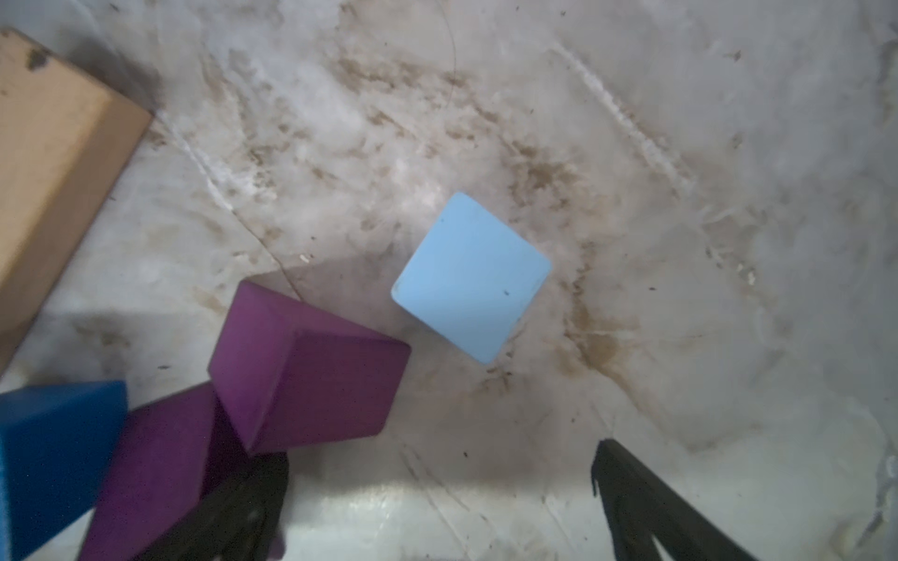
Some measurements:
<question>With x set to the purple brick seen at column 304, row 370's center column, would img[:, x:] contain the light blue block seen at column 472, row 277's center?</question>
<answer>yes</answer>
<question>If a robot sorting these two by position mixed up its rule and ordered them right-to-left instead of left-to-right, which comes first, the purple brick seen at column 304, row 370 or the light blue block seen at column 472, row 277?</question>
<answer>the light blue block</answer>
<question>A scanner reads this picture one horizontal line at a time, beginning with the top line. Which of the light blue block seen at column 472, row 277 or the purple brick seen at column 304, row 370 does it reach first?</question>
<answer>the light blue block</answer>
